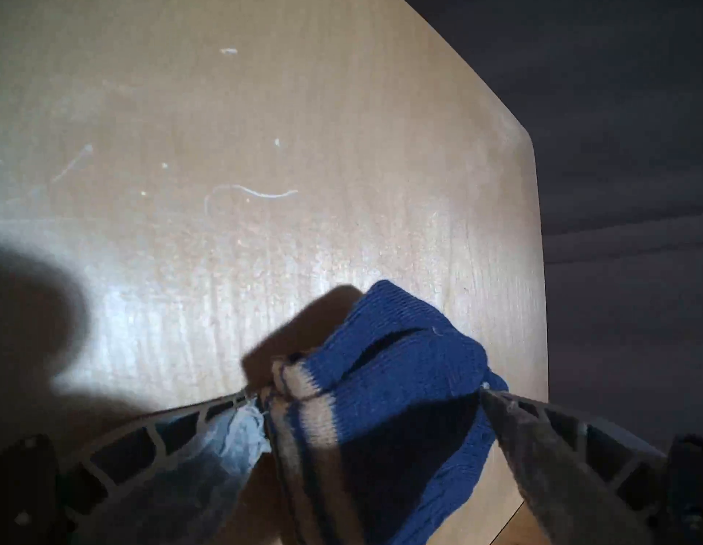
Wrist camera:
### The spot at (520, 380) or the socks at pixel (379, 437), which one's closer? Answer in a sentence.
Between the socks at pixel (379, 437) and the spot at (520, 380), the lens is nearest to the socks at pixel (379, 437).

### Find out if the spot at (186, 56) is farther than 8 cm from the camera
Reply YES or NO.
YES

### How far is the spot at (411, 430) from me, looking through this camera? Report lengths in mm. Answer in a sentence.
The spot at (411, 430) appears at a camera distance of 101 mm.

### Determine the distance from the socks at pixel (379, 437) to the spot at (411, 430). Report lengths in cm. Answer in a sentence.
The socks at pixel (379, 437) and the spot at (411, 430) sit about 1.2 cm from each other.

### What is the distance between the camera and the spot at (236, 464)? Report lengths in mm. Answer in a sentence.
Seen from the camera, the spot at (236, 464) lies at a depth of 84 mm.

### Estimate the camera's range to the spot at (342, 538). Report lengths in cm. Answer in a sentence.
Seen from the camera, the spot at (342, 538) lies at a depth of 8.9 cm.

